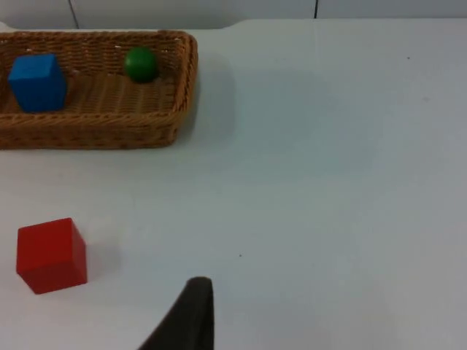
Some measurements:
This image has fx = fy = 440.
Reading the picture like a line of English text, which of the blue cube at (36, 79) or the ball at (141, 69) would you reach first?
the blue cube

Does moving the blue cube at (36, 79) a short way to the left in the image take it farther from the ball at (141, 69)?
yes

